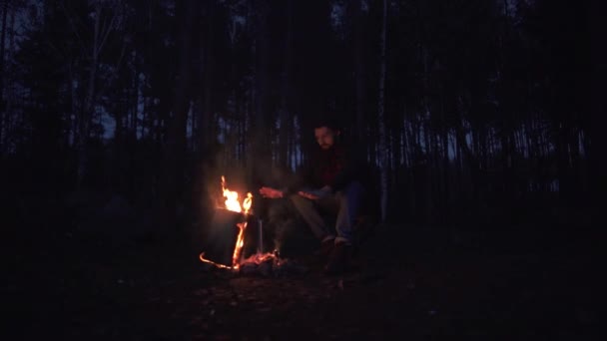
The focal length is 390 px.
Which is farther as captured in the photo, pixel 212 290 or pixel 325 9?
pixel 325 9

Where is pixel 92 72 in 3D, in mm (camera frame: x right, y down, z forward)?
(-8810, -4103, 16250)

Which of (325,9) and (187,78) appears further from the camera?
(325,9)

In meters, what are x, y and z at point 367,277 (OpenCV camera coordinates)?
(0.70, 1.17, 4.23)

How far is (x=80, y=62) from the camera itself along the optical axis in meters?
18.8

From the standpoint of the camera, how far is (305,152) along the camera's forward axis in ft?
61.7

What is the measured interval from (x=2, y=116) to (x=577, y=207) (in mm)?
25350

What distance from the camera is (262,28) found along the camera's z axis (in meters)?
13.2

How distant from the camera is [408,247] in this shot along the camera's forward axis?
7.86 metres

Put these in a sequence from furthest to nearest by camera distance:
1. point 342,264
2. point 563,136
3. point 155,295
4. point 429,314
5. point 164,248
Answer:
point 563,136 > point 164,248 > point 342,264 > point 155,295 > point 429,314

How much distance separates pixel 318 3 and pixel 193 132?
1369 cm

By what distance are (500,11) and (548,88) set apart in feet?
29.2

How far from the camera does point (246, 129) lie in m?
29.8

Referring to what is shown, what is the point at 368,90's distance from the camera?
19.2m

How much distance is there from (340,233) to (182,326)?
2.37 meters

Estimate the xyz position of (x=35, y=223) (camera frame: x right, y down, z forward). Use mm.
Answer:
(-5748, 1145, 8352)

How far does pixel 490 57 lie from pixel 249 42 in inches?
506

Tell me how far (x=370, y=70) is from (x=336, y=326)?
57.0 feet

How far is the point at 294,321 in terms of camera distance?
9.82 feet

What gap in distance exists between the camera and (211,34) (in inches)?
686

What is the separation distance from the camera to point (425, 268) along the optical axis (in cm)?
483

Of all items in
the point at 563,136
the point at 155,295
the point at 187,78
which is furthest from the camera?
the point at 563,136
